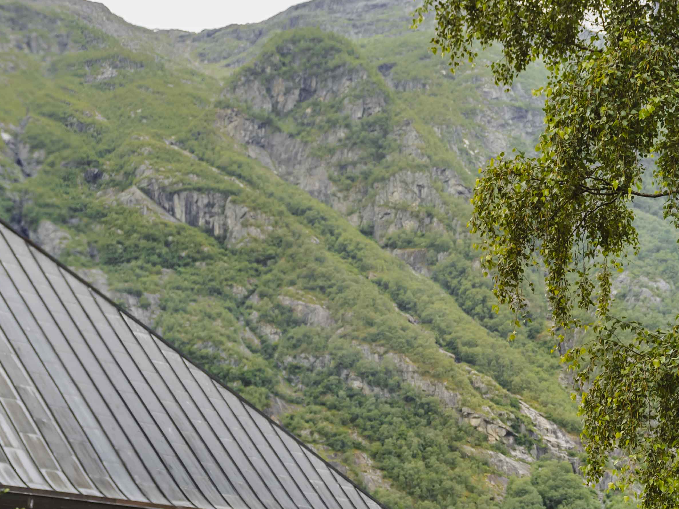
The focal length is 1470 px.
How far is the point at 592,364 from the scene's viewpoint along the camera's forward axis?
48.4 ft

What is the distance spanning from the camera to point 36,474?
68.4 feet

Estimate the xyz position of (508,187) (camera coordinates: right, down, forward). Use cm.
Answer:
(161, -64, 1499)

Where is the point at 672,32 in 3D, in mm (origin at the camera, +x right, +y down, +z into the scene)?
(2934, -1981, 14140)

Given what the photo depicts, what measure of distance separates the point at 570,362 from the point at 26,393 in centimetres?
1097

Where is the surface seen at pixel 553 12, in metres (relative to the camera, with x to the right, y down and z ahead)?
(2.02, -2.32, 15.02)

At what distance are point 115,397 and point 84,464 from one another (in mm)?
2880

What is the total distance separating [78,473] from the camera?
2163 centimetres

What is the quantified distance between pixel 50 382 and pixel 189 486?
9.33 feet

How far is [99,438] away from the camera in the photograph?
2306 cm

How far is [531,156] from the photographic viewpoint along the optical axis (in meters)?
17.7

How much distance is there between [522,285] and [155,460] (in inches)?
380

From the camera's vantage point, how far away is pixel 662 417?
47.4 feet

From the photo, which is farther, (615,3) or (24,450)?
(24,450)

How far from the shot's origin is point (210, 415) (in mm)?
26867

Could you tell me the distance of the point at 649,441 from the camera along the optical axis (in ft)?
48.8

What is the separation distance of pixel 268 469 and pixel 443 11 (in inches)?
493

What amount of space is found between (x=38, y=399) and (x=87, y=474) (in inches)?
74.1

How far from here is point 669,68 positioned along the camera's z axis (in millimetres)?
13882
